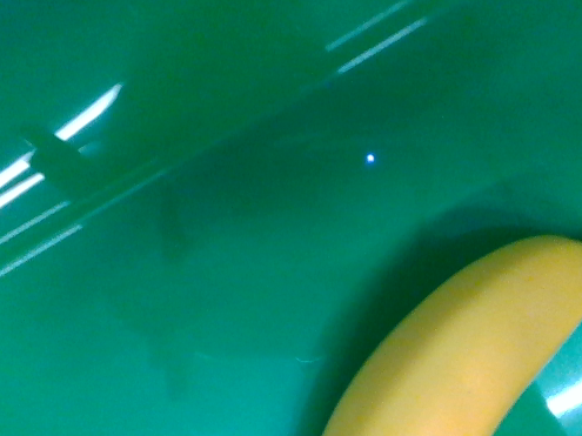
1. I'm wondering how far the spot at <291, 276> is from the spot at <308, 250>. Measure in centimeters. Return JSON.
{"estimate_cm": 0.8}
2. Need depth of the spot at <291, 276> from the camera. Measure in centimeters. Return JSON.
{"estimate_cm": 19.2}
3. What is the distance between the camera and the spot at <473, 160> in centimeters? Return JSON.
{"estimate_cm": 19.0}
